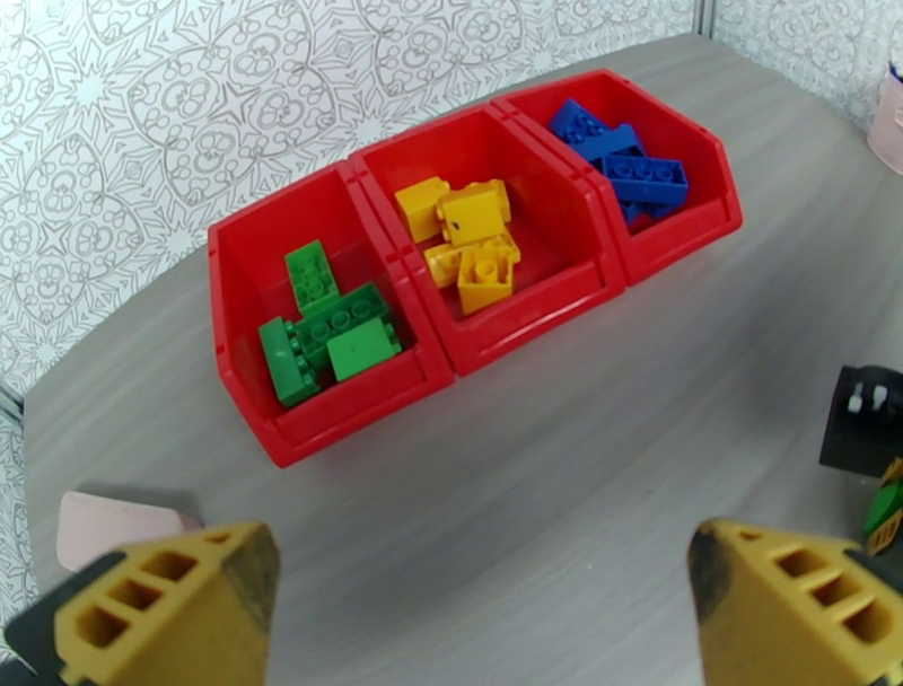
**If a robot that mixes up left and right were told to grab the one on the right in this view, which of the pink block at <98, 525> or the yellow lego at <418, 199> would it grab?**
the pink block

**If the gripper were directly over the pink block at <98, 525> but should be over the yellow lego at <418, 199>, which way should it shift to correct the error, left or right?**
right

